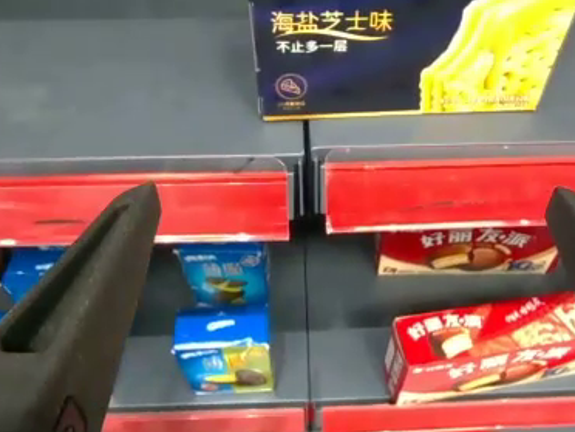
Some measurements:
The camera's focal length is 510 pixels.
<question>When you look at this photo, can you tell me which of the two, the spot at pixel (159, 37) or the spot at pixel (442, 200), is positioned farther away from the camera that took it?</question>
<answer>The spot at pixel (159, 37).</answer>
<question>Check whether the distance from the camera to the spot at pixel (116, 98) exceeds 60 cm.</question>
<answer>No.</answer>
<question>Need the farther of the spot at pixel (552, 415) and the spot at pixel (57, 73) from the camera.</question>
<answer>The spot at pixel (552, 415).</answer>
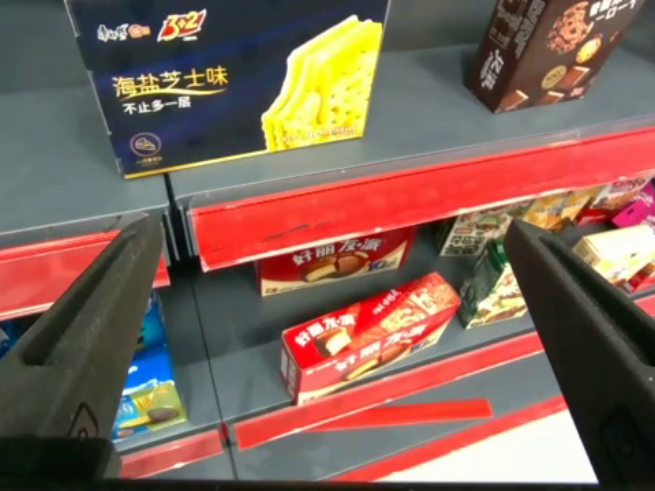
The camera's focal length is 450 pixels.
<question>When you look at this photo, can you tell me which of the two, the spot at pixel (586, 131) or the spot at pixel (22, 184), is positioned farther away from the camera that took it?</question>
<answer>The spot at pixel (586, 131).</answer>
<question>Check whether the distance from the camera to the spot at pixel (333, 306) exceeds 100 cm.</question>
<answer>No.</answer>
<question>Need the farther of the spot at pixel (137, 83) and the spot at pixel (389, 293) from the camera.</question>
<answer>The spot at pixel (389, 293).</answer>
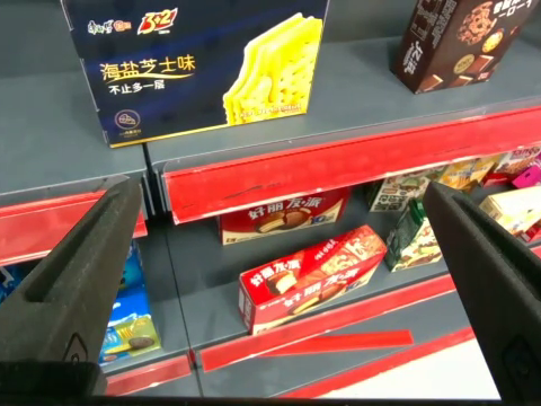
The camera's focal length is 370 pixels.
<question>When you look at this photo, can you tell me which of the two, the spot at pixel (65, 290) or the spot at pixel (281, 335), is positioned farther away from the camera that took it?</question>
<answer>The spot at pixel (281, 335).</answer>
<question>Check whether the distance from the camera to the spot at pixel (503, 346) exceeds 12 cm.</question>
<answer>No.</answer>
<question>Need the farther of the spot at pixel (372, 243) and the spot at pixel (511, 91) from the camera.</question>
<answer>The spot at pixel (372, 243).</answer>
